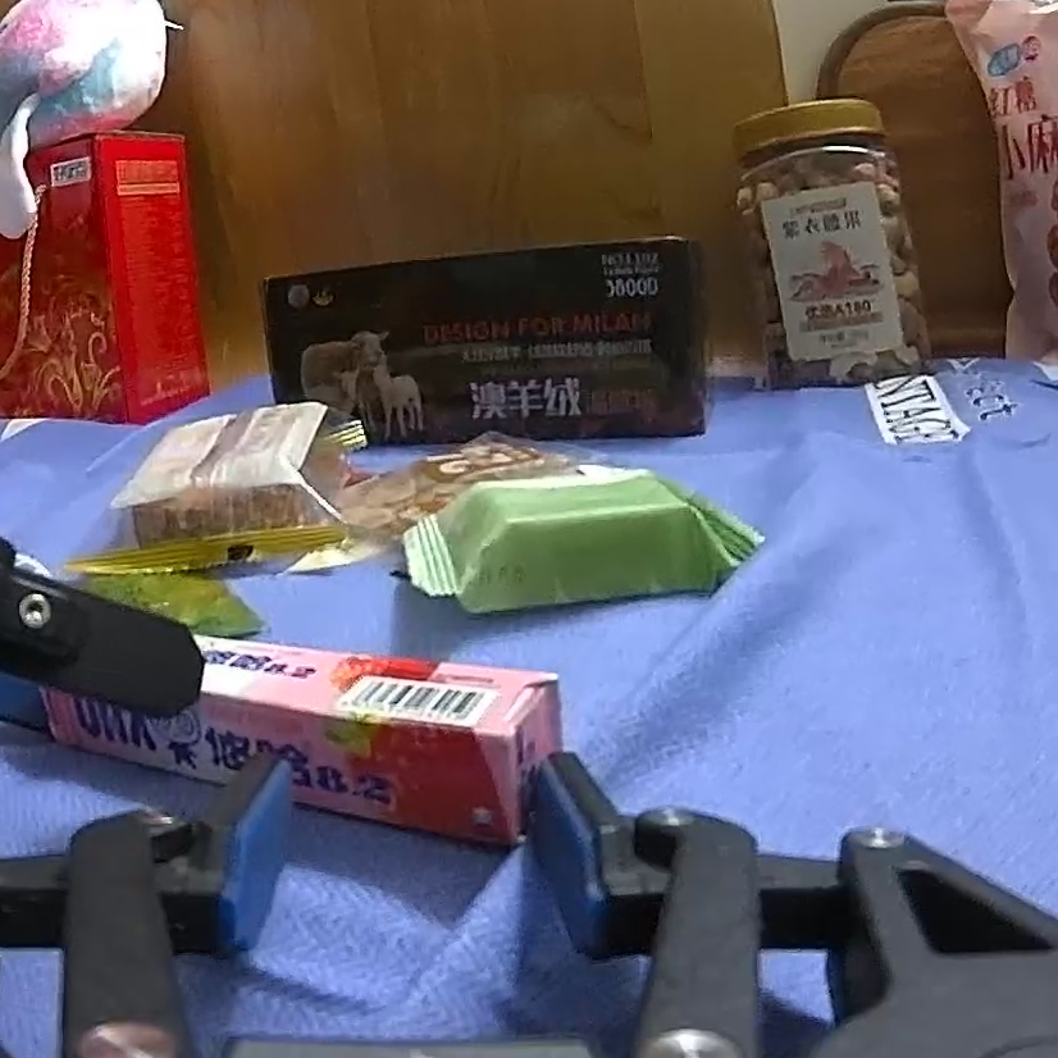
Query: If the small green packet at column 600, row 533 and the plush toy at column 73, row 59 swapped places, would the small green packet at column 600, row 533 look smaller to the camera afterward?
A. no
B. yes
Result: B.
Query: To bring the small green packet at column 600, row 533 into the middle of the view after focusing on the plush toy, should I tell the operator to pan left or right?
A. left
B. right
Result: B.
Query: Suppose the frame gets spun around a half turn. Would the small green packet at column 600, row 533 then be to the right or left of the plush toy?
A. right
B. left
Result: B.
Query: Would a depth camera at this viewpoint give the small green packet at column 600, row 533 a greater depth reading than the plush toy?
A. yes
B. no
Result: B.
